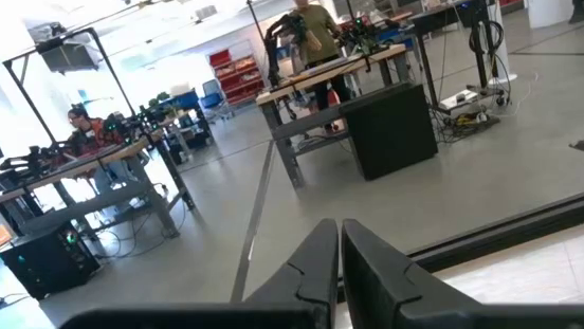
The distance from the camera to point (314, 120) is 8.8 feet.
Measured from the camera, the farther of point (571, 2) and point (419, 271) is point (571, 2).
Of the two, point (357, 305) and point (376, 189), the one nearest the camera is point (357, 305).
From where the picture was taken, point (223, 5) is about 15.3 feet away.
